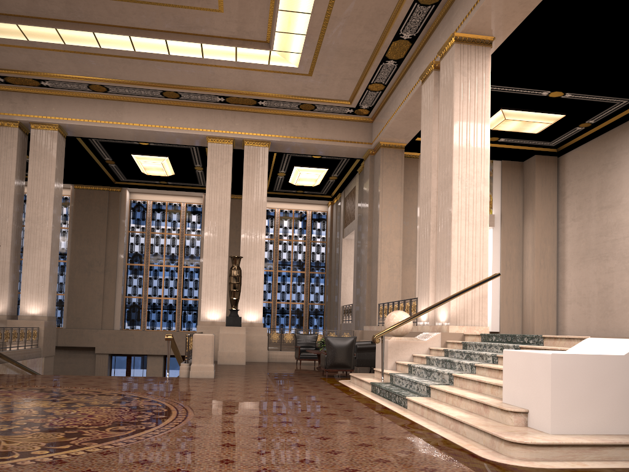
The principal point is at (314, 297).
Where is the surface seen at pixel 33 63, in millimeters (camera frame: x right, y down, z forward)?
(-6963, -5809, 13410)

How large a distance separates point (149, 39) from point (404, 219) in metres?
8.31

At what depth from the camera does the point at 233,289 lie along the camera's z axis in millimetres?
13958

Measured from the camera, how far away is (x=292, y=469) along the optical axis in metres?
3.68

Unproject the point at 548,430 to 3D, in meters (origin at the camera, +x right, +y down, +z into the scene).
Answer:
(1.94, 1.10, 4.48)

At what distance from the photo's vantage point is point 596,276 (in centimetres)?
1438

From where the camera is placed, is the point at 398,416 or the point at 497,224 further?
the point at 497,224

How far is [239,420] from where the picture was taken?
556 centimetres

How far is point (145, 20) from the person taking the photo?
1159 centimetres

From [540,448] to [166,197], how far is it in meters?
20.6

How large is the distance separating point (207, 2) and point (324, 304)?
14.0 meters

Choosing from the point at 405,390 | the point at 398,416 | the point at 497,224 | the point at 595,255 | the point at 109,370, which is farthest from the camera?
the point at 109,370

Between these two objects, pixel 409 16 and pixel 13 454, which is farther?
pixel 409 16

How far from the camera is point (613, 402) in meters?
4.55

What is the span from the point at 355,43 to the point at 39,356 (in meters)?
11.0

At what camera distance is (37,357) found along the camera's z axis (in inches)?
550

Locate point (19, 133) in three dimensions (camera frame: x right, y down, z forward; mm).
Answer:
(-8088, -4531, 14861)

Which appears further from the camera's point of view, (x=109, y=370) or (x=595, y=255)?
(x=109, y=370)

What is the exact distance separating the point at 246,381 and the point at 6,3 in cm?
923

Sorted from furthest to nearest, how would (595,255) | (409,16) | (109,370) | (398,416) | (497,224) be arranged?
(109,370), (497,224), (595,255), (409,16), (398,416)

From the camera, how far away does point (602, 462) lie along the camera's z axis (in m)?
4.14

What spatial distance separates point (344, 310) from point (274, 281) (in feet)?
12.8

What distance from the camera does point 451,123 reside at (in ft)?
32.0
